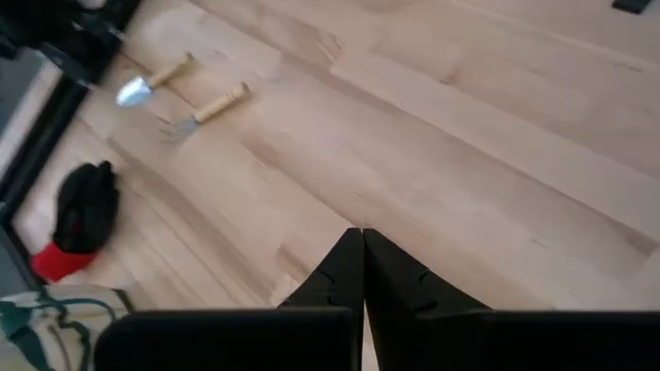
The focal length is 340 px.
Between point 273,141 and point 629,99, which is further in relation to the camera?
point 273,141

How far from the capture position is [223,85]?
1.618 feet

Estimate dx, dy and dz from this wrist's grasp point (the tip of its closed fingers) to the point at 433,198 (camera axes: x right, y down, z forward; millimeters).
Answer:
(95, -9, 238)

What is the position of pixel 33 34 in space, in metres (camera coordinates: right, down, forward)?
(-0.474, -0.244, 0.525)

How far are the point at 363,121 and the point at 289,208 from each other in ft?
0.455

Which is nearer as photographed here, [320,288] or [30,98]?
[320,288]

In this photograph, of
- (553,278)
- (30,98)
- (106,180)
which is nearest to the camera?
(553,278)

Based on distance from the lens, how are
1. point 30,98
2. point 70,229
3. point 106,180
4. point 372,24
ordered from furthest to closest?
1. point 30,98
2. point 106,180
3. point 70,229
4. point 372,24

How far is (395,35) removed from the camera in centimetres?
40.1

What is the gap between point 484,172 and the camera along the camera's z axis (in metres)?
0.334

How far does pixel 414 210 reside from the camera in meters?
0.354

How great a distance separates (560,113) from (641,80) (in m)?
0.068

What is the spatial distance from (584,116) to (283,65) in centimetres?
35.3

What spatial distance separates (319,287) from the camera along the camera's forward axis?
0.221ft

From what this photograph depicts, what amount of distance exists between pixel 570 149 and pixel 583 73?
0.077m

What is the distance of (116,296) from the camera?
0.472 meters

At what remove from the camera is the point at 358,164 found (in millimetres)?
388

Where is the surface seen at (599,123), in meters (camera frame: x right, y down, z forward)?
(0.246, -0.060, 0.305)

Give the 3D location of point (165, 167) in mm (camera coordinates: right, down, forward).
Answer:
(-255, -32, 506)

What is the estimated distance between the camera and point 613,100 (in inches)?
11.98

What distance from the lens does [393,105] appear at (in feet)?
1.264

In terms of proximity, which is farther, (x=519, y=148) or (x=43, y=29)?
(x=43, y=29)

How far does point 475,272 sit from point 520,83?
0.642 feet

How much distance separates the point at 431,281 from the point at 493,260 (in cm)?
28.4

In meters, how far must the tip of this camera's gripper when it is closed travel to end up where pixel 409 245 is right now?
0.252

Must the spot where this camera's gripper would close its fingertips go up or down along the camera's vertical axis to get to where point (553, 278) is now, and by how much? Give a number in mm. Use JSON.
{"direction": "down", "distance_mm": 61}

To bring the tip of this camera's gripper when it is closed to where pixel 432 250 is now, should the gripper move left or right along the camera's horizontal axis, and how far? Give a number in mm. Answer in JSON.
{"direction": "right", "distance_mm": 91}
